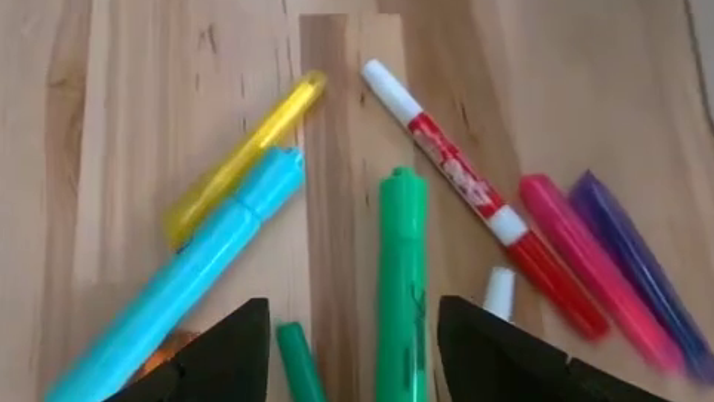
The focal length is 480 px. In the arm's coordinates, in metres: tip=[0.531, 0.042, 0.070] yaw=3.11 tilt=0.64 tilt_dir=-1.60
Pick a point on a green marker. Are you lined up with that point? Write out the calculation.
Green marker: pixel (402, 322)
Spot straight below the gripper: (344, 337)
Gap right in the image ≈ 0.019 m
Gap up in the image ≈ 0.004 m
Image right, in the arm's axes = (cos(yaw), sin(yaw)) = (cos(3.11), sin(3.11)) = (-1.000, 0.032)
Image up, in the arm's axes = (-sin(yaw), cos(yaw)) = (-0.032, -1.000)
Move = gap right × image right + gap up × image up = 0.019 × (-1.000, 0.032) + 0.004 × (-0.032, -1.000) = (-0.019, -0.003) m
New position = tip + move = (0.531, 0.042) + (-0.019, -0.003) = (0.512, 0.039) m
Distance to move = √((-0.019)² + (-0.003)²) = 0.019 m
Lined up (within 0.02 m)? 0.019 < 0.02, so yes
